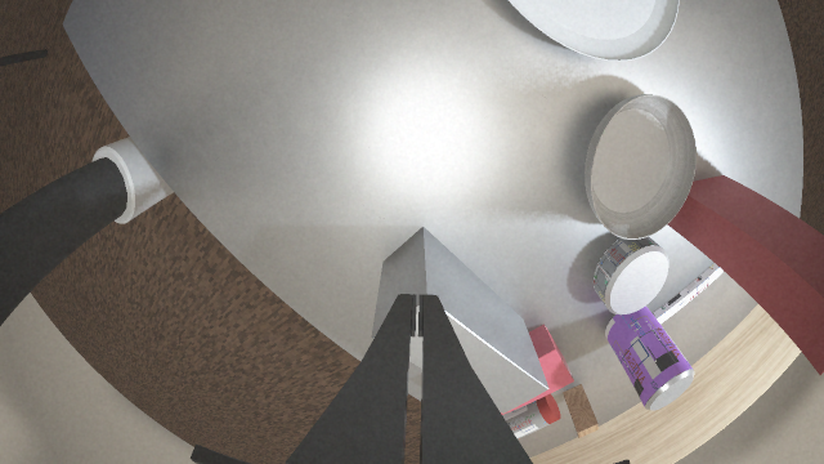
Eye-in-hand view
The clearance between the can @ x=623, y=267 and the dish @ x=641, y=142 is 1 cm.
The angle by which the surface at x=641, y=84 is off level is 0°.
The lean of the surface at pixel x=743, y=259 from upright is 0°.
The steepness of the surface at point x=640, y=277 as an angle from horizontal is 0°.
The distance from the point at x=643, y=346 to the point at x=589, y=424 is 16 cm.
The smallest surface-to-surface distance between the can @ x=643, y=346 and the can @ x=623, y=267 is 2 cm.
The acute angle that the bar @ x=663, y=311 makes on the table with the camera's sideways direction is 36°.
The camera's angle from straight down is 27°.
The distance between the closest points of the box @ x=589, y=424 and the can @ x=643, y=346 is 10 cm.
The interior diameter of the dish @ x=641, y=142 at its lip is 13 cm.
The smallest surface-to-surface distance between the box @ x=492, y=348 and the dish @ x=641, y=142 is 12 cm.
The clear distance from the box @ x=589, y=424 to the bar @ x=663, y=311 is 13 cm.
